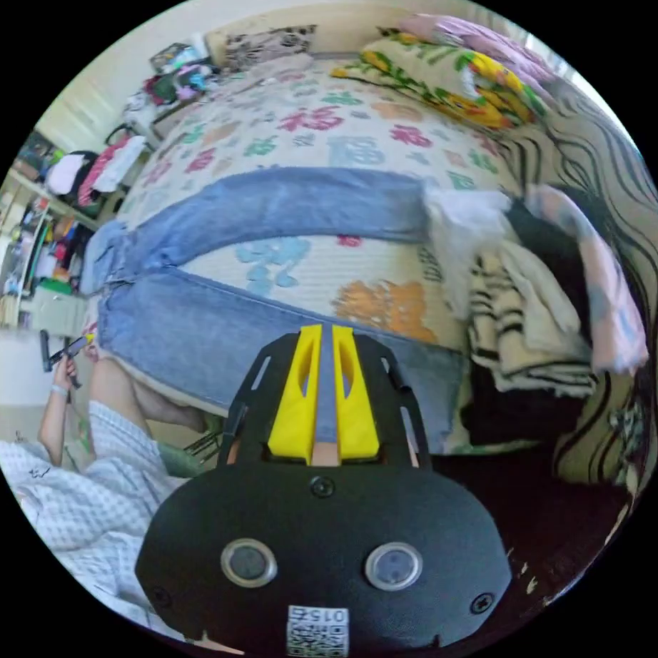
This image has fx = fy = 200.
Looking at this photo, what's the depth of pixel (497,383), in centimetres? around 23.7 cm
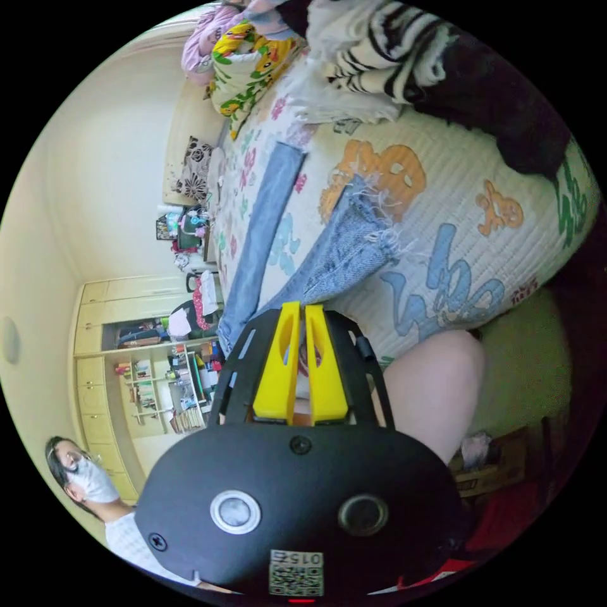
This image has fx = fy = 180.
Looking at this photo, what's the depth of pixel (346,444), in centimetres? around 4.5 cm
